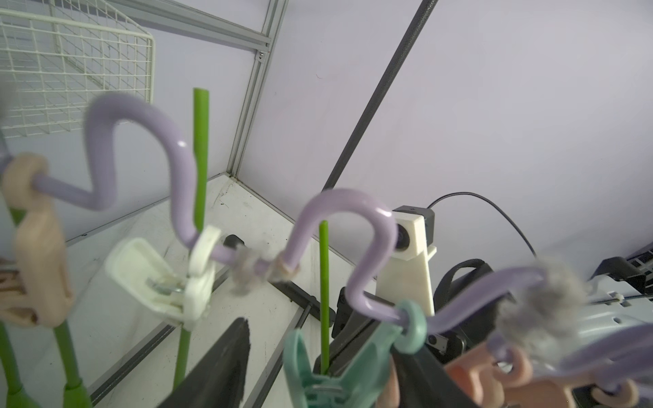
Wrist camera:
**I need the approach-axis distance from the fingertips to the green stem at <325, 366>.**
14 millimeters

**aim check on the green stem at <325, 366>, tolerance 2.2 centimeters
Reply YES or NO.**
NO

